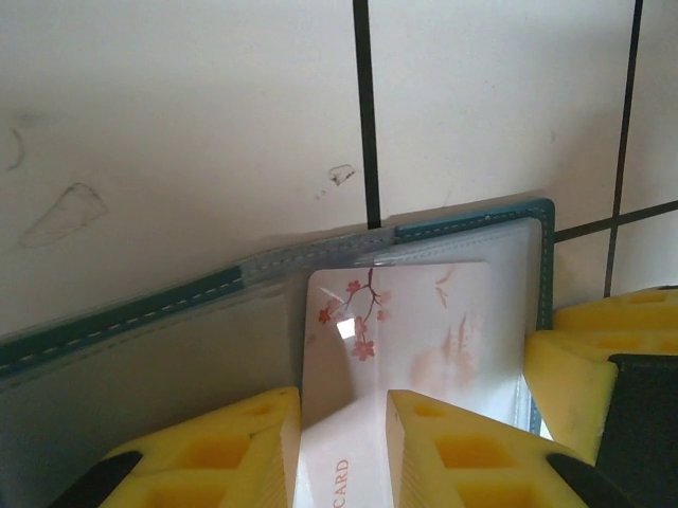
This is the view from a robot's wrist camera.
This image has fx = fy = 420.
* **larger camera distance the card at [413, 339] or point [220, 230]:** the card at [413, 339]
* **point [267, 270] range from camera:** 10 cm
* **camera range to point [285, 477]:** 7 cm
